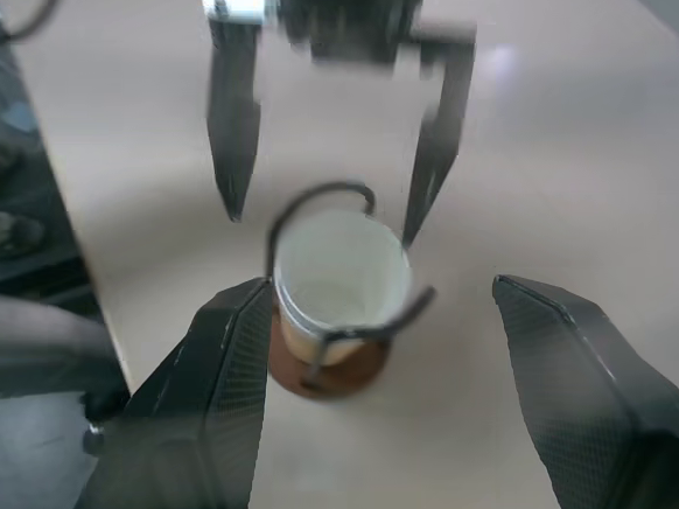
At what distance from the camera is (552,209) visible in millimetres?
436

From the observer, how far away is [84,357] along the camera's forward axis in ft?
1.677

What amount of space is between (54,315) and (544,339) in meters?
0.542

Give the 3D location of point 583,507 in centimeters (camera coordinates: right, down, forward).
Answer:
(3.6, 3.7, 6.8)

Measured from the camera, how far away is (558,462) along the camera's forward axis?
74mm

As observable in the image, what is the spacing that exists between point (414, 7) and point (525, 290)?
11.4 cm

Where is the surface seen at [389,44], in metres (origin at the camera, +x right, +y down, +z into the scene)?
(0.018, -0.076, 0.166)

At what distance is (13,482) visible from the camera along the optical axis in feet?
3.015

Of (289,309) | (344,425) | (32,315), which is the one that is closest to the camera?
(289,309)

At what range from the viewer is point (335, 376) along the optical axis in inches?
12.55

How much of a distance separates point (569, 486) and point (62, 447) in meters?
1.149

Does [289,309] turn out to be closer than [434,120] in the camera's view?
No

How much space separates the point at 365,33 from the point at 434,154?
51 millimetres

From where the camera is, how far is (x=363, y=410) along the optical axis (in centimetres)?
31.2

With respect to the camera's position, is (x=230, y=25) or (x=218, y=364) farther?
(x=230, y=25)

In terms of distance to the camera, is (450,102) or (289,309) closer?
(450,102)

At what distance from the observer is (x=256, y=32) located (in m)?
0.171

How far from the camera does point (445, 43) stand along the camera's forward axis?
0.167 metres

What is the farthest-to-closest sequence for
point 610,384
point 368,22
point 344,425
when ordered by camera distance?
point 344,425 > point 368,22 > point 610,384

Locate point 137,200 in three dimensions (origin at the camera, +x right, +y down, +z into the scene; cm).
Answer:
(-16.0, -4.3, 36.3)

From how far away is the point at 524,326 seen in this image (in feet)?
0.288

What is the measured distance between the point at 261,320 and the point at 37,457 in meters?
1.127

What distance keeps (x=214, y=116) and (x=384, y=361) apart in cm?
21.2
